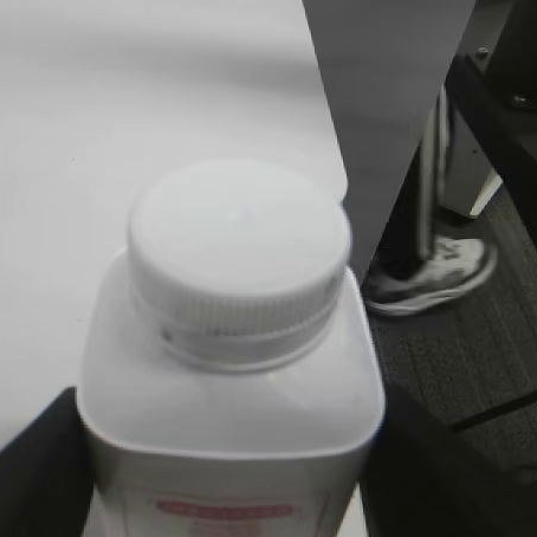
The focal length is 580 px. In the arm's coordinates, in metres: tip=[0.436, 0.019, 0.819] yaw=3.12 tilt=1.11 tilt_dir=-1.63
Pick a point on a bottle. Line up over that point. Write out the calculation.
Bottle: pixel (232, 403)
Going straight down, the gripper lands at: (232, 431)
Gap right in the picture: about -0.003 m
Gap up in the picture: about -0.006 m (measured parallel to the ground, though from here the point appears above the landing spot)
Picture right, in the arm's axes = (cos(yaw), sin(yaw)) = (cos(3.12), sin(3.12)) = (-1.000, 0.022)
Picture up, in the arm's axes = (-sin(yaw), cos(yaw)) = (-0.022, -1.000)
Move = gap right * picture right + gap up * picture up = -0.003 * (-1.000, 0.022) + (-0.006) * (-0.022, -1.000) = (0.003, 0.006) m
Goal = tip + move = (0.436, 0.019) + (0.003, 0.006) = (0.439, 0.025) m
Length of the move = sqrt(0.003^2 + 0.006^2) = 0.007 m
Lined up before the move (within 0.02 m)? 0.007 < 0.02, so yes
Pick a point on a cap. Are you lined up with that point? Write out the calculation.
Cap: pixel (239, 250)
Going straight down, the gripper lands at: (232, 431)
Gap right in the picture: about -0.004 m
Gap up in the picture: about 0.009 m
Picture right, in the arm's axes = (cos(yaw), sin(yaw)) = (cos(3.12), sin(3.12)) = (-1.000, 0.022)
Picture up, in the arm's axes = (-sin(yaw), cos(yaw)) = (-0.022, -1.000)
Move = gap right * picture right + gap up * picture up = -0.004 * (-1.000, 0.022) + 0.009 * (-0.022, -1.000) = (0.004, -0.009) m
Goal = tip + move = (0.436, 0.019) + (0.004, -0.009) = (0.440, 0.010) m
Length of the move = sqrt(0.004^2 + (-0.009)^2) = 0.010 m
Lined up (within 0.02 m)? 0.010 < 0.02, so yes
